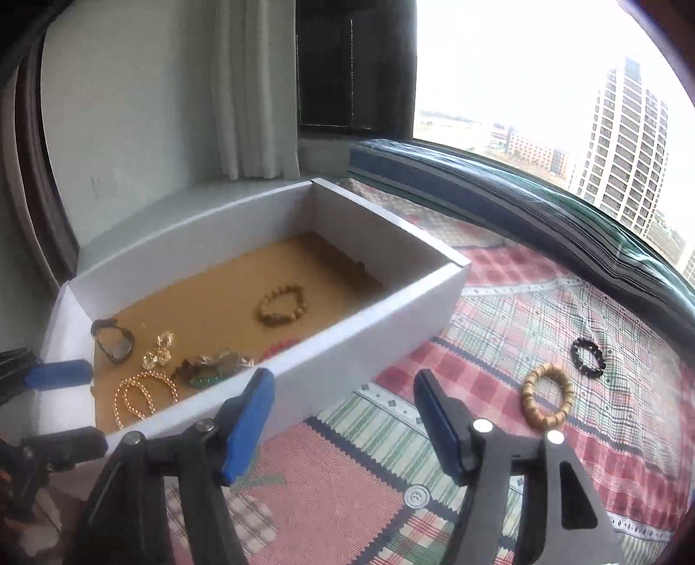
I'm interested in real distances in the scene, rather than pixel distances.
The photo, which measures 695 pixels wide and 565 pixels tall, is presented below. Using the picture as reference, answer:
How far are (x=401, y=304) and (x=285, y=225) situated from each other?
0.306 meters

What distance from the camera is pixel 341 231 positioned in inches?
16.43

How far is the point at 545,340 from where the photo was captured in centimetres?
29.7

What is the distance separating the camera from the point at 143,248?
1.008ft

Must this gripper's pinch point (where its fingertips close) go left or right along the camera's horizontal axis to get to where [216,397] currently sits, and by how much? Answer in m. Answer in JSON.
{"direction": "left", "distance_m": 0.082}

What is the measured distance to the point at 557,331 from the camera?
307mm

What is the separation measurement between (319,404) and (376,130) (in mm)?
794

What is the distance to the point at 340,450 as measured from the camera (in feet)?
0.702

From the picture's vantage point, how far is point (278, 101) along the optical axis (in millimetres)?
589

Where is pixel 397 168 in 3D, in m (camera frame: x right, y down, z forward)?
(0.130, -0.319, 0.586)

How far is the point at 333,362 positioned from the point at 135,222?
2.679 ft

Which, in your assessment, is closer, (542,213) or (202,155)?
(542,213)

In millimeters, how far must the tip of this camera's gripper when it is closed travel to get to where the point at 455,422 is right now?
65

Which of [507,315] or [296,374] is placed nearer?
[296,374]

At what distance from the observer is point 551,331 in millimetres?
308

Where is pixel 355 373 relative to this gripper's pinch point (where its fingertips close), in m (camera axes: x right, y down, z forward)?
(0.009, 0.028, 0.101)

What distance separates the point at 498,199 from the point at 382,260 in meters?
0.329

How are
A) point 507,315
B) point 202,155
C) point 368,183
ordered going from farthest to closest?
point 202,155, point 368,183, point 507,315

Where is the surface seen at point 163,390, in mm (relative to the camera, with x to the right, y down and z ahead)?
(-206, 102, 242)

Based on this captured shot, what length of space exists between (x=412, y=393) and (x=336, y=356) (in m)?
0.114

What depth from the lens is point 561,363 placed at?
26.6 cm

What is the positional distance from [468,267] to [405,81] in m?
0.632

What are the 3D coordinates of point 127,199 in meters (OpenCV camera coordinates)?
(-0.756, -0.351, 0.656)

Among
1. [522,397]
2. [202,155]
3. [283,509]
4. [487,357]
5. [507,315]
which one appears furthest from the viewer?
[202,155]

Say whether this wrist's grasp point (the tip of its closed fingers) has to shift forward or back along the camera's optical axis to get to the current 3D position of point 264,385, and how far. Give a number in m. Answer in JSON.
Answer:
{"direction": "back", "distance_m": 0.025}

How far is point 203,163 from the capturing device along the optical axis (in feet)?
2.640

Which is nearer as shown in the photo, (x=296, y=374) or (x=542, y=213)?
(x=296, y=374)
